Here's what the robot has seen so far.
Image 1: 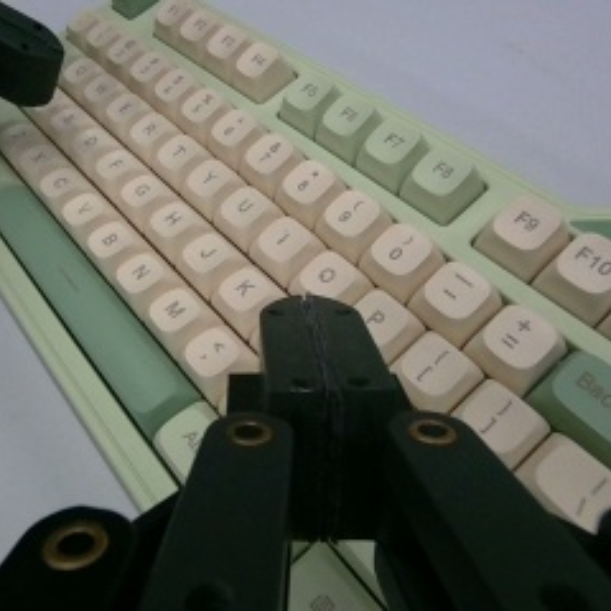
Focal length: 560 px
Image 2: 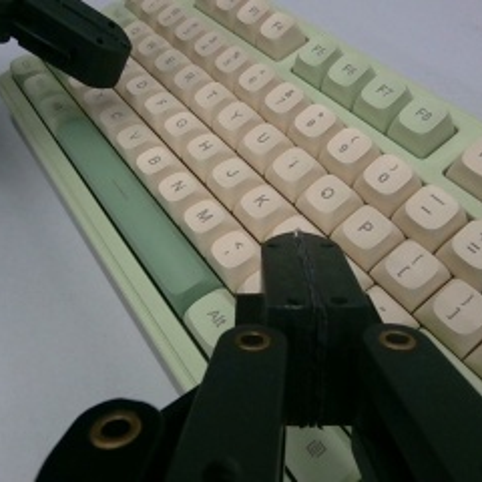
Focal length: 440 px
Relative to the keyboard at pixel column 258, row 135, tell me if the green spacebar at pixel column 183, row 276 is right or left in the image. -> left
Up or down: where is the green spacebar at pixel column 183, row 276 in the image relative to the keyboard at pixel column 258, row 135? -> down
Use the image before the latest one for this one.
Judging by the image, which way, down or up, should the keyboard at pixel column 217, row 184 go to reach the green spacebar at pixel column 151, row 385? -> down
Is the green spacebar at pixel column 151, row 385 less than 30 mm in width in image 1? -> yes
